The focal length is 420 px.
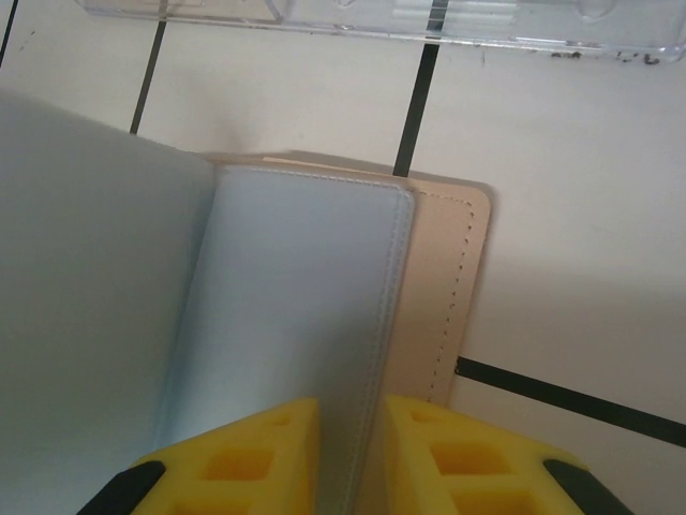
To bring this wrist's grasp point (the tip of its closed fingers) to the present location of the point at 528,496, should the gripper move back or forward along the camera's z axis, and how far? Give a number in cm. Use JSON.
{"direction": "back", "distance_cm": 3.7}

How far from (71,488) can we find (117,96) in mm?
129

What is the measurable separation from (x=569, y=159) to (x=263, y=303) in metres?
0.077

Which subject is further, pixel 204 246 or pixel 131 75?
pixel 131 75

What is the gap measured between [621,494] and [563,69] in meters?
0.086

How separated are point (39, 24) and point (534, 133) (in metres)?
0.206

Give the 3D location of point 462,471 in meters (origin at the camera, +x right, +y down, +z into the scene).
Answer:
(0.021, 0.036, 0.072)

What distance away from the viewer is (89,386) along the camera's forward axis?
8.4 centimetres

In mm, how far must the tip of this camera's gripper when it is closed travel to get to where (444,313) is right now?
31

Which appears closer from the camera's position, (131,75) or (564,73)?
(564,73)

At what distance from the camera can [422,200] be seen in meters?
0.100

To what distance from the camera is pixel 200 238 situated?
0.112 meters

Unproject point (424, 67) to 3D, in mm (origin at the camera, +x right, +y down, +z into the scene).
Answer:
(20, -48, 104)

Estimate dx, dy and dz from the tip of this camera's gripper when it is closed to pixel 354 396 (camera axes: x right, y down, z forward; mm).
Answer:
(1, -4, 2)

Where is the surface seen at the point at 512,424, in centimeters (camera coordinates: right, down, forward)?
(3.5, 3.3, 8.7)

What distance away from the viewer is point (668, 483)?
7.5 centimetres

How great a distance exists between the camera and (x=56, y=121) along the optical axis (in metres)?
0.067

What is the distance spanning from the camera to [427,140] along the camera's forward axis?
10.2 centimetres

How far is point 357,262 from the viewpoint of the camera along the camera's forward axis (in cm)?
9.9

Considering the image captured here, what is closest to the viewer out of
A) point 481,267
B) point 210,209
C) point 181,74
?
point 481,267

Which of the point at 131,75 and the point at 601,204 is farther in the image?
the point at 131,75

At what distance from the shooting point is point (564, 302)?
0.281 feet

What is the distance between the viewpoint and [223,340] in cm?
10.9

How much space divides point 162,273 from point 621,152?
0.334 ft

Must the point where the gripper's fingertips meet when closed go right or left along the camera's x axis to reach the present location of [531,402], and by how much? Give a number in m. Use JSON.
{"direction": "right", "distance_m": 0.036}

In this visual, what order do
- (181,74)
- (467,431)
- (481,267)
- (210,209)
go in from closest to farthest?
(467,431)
(481,267)
(210,209)
(181,74)

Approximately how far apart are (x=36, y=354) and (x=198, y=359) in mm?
41
